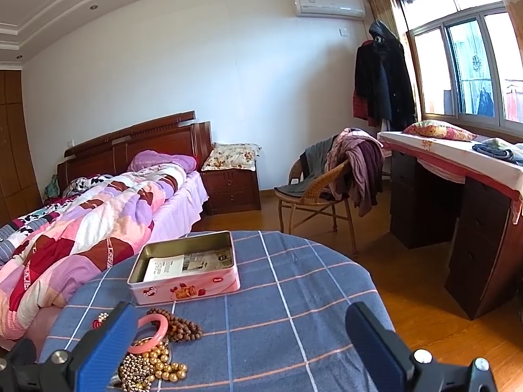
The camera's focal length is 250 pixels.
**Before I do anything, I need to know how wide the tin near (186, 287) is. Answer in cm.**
22 centimeters

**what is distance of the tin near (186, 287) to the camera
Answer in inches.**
16 inches

